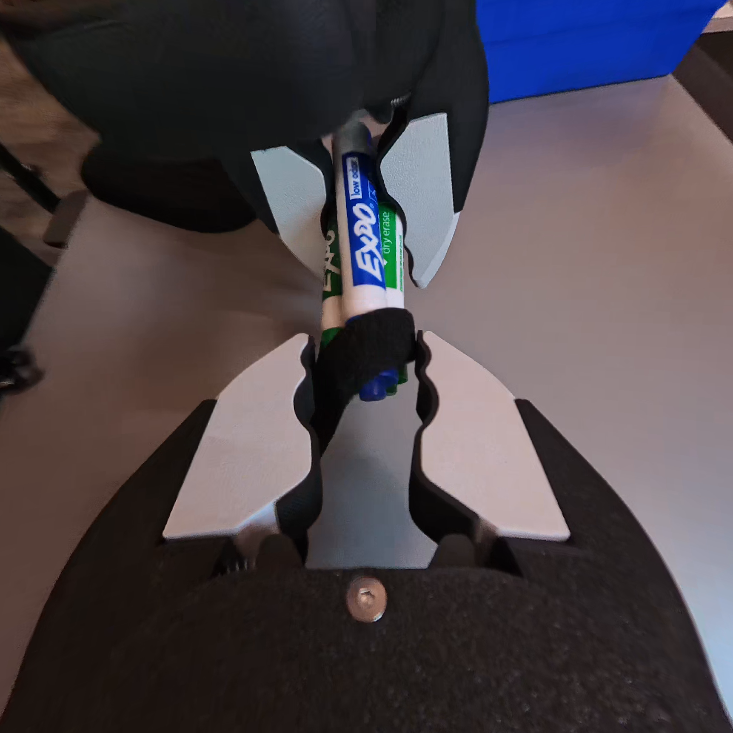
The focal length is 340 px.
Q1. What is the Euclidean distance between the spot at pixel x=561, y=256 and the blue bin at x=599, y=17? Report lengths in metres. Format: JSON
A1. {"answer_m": 0.216}

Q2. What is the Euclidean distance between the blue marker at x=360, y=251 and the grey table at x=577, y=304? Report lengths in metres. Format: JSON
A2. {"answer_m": 0.175}

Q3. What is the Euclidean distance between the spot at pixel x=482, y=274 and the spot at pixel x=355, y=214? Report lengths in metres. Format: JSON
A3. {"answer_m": 0.140}

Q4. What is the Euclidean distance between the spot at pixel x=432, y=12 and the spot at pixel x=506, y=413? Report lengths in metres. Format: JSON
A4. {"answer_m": 0.111}

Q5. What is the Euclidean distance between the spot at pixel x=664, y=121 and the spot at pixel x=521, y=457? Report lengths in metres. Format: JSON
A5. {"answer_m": 0.405}

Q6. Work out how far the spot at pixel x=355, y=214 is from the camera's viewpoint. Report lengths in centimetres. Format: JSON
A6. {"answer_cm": 13.0}

